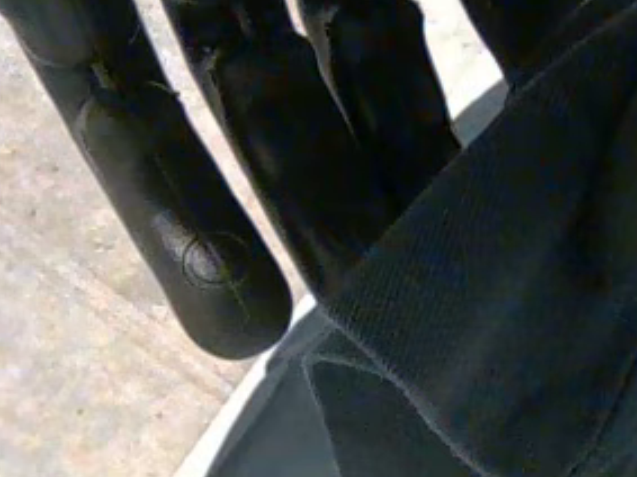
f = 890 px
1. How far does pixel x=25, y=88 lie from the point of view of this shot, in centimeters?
71.7 cm
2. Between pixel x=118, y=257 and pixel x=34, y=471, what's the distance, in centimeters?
17.2 cm
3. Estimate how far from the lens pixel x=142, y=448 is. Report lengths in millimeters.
706 mm
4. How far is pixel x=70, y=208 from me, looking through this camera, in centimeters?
71.6 cm
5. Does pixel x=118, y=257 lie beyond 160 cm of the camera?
No
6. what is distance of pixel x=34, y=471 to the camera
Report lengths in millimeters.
678 mm
